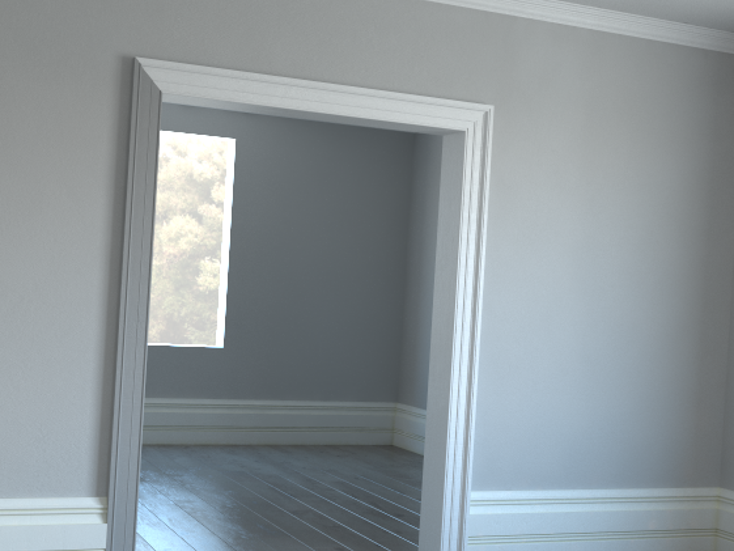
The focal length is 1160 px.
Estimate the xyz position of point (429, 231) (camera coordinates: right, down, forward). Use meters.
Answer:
(0.51, -0.36, 9.50)

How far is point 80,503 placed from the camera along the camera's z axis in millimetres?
4800

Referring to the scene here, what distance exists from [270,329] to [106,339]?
455 cm

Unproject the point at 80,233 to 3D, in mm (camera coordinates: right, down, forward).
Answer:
(-1187, -173, 4806)

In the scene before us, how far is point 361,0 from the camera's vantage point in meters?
5.30

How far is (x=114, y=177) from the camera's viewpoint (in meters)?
4.86

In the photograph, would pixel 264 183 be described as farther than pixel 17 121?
Yes

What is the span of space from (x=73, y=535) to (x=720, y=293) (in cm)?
351

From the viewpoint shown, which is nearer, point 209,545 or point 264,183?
point 209,545

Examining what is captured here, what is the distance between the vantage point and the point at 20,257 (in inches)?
185

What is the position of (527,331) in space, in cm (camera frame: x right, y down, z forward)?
(79, 28, 567)

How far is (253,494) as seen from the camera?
709 cm

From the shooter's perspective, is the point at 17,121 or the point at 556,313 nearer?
the point at 17,121

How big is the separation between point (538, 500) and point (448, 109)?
6.41 ft

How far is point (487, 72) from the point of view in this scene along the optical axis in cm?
557

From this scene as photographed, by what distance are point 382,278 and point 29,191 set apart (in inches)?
208

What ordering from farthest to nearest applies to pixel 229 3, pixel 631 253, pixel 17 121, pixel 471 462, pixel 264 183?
pixel 264 183
pixel 631 253
pixel 471 462
pixel 229 3
pixel 17 121

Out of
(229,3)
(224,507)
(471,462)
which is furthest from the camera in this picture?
(224,507)

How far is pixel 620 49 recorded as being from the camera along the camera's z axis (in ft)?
19.3

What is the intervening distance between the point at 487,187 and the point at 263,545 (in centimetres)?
206

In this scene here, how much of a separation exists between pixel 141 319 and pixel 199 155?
6.84 metres

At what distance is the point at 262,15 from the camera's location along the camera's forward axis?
5.11 m

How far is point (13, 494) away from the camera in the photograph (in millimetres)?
4709
